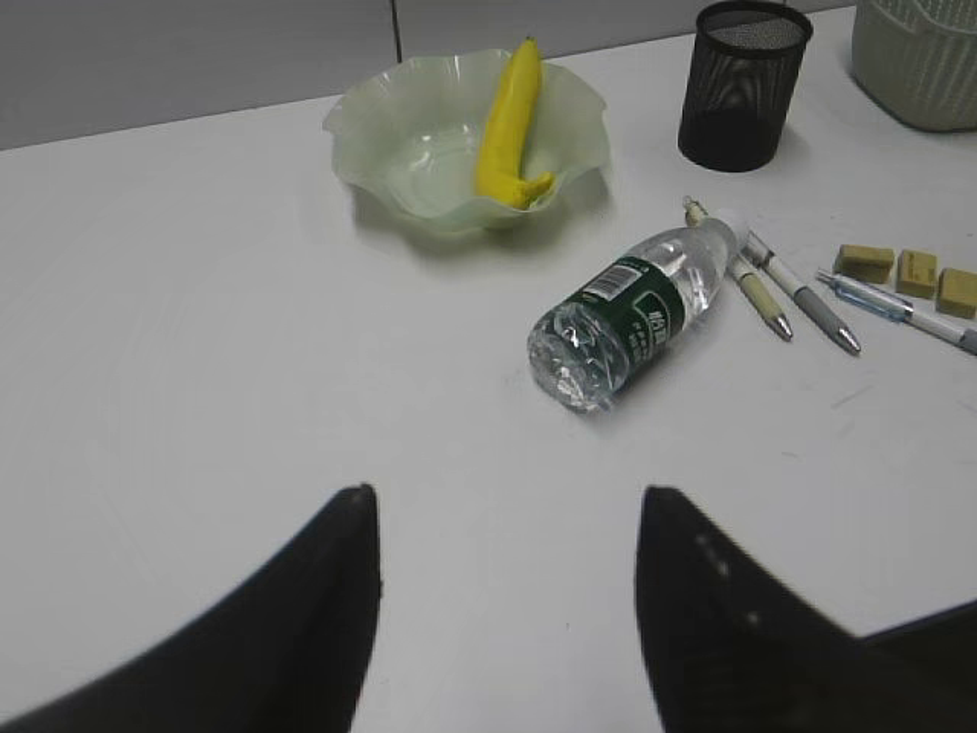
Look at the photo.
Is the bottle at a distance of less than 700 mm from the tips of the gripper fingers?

yep

